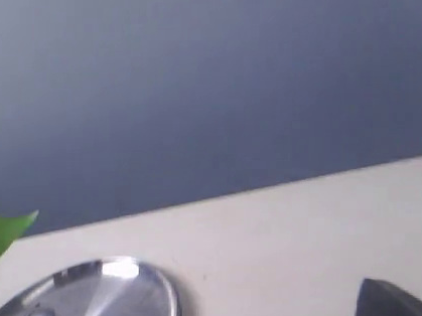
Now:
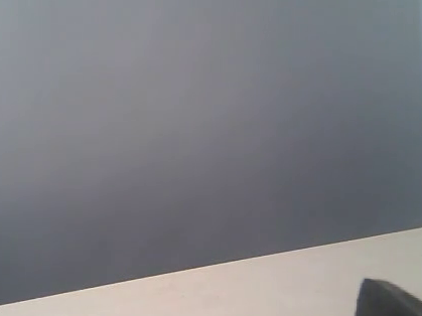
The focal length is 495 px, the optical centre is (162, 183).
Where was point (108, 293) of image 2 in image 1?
[163, 221]
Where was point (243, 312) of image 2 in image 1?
[292, 243]
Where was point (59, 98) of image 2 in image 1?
[105, 24]
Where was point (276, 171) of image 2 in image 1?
[329, 88]
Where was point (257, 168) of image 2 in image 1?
[309, 86]
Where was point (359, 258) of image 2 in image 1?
[410, 185]
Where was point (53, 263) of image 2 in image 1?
[110, 185]
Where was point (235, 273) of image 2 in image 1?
[284, 201]
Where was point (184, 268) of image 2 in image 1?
[235, 186]
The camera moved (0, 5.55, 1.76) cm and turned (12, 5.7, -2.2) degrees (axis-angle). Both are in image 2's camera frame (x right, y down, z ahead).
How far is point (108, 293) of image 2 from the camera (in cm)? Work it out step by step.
In image 1: (163, 221)
Lens distortion: small
Corrected for the turn = (163, 221) rotated by (-12, -5.7, 2.2) degrees = (109, 328)
Parallax in y = 328 − 293 = 35 px
Pixels from centre = 328 − 183 = 145 px
Depth = (focal length × move down − pixels from centre × move ahead) / parallax = (495 × 5.55 − 145 × 1.76) / 35 = (2747.25 − 255.2) / 35 = 2492.05 / 35 = 71.2 cm
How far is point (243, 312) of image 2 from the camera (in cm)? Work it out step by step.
In image 1: (292, 243)
Lens distortion: small
Corrected for the turn = (292, 243) rotated by (-12, -5.7, 2.2) degrees = (241, 354)
Parallax in y = 354 − 312 = 42 px
Pixels from centre = 354 − 183 = 171 px
Depth = (focal length × move down − pixels from centre × move ahead) / parallax = (495 × 5.55 − 171 × 1.76) / 42 = (2747.25 − 300.96) / 42 = 2446.29 / 42 = 58.2 cm
